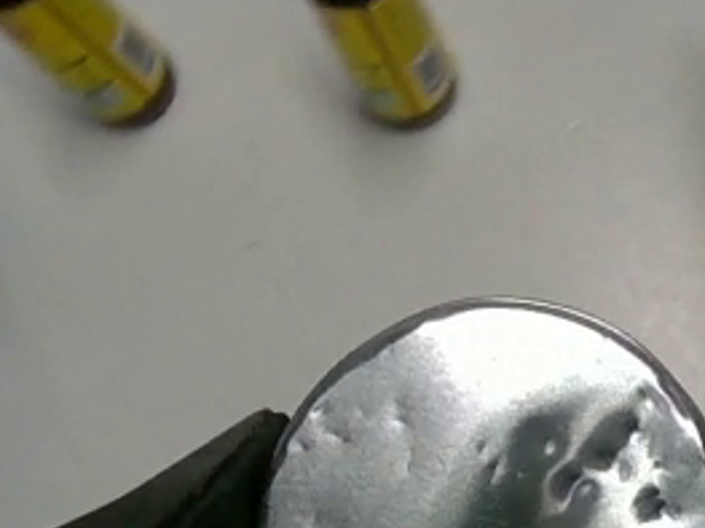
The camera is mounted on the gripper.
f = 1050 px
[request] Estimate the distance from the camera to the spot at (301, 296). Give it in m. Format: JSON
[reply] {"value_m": 0.468}
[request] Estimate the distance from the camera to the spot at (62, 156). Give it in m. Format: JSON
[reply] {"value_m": 0.521}
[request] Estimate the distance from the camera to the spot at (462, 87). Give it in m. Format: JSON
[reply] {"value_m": 0.476}
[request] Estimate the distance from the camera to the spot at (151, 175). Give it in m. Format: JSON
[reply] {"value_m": 0.505}
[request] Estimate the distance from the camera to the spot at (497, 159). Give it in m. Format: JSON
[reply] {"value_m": 0.461}
